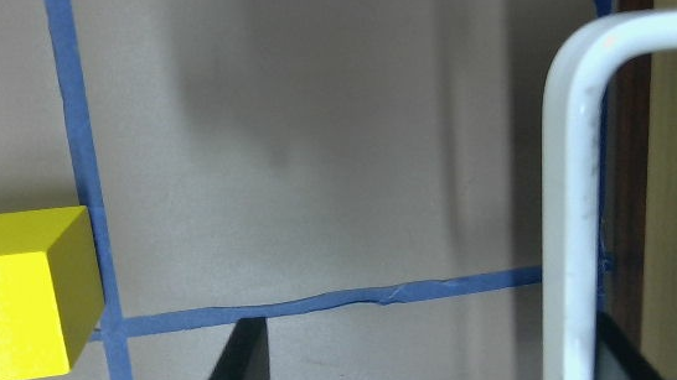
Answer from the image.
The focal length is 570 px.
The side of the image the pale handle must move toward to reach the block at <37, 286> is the left.
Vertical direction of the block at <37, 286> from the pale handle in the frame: down
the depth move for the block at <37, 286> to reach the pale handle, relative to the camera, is closer
